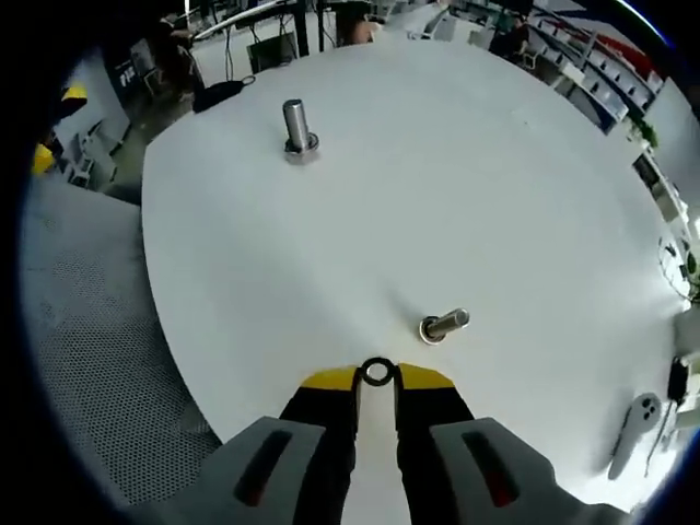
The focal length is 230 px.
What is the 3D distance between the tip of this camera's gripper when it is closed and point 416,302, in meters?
0.050

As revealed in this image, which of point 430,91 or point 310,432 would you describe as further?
point 430,91

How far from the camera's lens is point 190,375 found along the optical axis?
13.2 centimetres

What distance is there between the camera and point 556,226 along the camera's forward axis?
19.4cm

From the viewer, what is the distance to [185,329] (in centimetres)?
14.6

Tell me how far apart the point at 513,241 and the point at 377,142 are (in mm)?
171

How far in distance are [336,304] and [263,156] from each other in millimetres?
183

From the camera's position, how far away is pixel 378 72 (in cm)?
31.5

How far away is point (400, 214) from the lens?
189 mm

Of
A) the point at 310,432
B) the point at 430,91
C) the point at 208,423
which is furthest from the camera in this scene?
the point at 430,91

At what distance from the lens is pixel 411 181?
204 mm

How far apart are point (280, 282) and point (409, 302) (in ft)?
0.315

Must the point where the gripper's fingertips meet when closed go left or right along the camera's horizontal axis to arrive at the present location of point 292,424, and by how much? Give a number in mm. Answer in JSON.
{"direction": "left", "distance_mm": 33}

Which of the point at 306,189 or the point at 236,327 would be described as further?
the point at 306,189

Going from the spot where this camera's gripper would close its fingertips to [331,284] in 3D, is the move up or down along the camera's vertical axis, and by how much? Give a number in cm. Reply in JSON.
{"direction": "up", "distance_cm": 4.0}

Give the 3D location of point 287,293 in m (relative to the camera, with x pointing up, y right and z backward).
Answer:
(-0.022, -0.058, -0.162)

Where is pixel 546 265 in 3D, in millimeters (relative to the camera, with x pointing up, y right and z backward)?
(-1, 175, -176)

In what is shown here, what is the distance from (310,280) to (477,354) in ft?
0.446

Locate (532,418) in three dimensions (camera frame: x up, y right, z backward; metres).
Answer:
(-0.130, 0.139, -0.123)

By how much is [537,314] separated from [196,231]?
326 millimetres

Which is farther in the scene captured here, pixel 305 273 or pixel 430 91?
pixel 430 91

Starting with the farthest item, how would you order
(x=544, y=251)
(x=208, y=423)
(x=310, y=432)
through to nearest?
(x=544, y=251) > (x=208, y=423) > (x=310, y=432)

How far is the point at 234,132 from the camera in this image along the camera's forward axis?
24.2 centimetres

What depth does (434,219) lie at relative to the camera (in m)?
0.189

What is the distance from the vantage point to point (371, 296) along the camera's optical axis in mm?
163

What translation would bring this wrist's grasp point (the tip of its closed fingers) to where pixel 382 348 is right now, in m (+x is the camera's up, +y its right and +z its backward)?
(-0.002, -0.001, -0.022)

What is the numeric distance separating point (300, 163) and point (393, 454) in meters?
0.265
